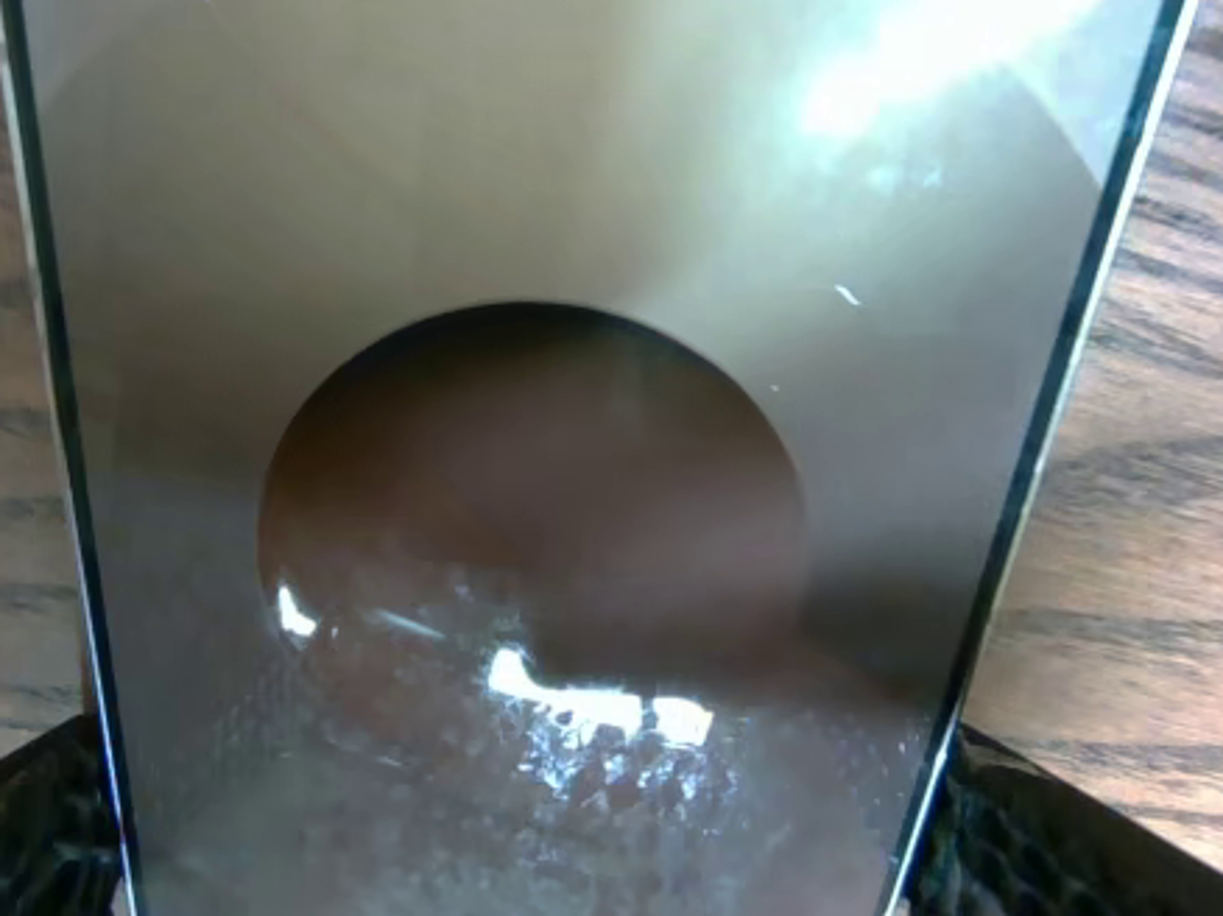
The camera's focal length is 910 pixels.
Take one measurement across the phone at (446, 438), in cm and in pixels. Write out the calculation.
True span ≈ 8.5 cm
Edge pixels: (60, 438), (1045, 438)
Span in pixels = 1045 − 60 = 985 px
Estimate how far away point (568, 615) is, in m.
0.081
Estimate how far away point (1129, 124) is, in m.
0.068
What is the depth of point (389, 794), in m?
0.088
